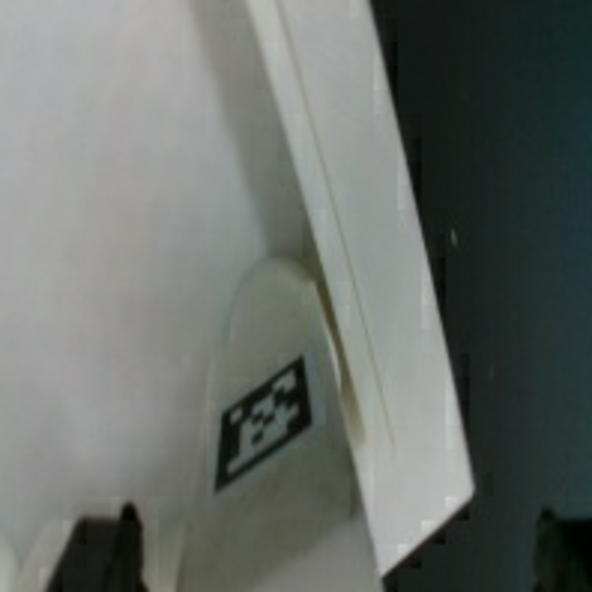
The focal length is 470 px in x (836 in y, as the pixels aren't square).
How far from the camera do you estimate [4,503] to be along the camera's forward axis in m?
0.159

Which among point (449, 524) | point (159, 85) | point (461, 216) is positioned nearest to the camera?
point (159, 85)

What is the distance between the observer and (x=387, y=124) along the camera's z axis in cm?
12.5

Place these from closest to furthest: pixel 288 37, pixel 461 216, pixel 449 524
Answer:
pixel 288 37
pixel 461 216
pixel 449 524

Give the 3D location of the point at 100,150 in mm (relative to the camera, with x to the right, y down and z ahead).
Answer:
(-59, -24, 144)

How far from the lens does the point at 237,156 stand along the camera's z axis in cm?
14.8

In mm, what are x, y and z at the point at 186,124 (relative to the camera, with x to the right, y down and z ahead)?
(-33, -30, 145)

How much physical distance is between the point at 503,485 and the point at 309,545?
0.456 feet

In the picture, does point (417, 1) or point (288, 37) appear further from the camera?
point (417, 1)

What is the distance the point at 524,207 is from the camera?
16.7cm

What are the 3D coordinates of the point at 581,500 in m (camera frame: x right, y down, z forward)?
(0.116, 0.047, 0.190)

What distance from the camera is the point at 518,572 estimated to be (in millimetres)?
192

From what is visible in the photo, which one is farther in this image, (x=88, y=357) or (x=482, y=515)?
(x=482, y=515)

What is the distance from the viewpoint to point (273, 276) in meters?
0.144

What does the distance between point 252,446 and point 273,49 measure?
0.190 feet

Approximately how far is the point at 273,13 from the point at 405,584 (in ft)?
0.439

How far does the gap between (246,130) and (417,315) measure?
0.061m

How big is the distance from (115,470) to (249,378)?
0.244ft

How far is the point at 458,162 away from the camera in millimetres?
161

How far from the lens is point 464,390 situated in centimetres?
17.5

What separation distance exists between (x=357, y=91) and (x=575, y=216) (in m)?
0.098

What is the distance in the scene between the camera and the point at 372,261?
0.431ft

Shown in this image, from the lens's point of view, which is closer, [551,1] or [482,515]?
[551,1]
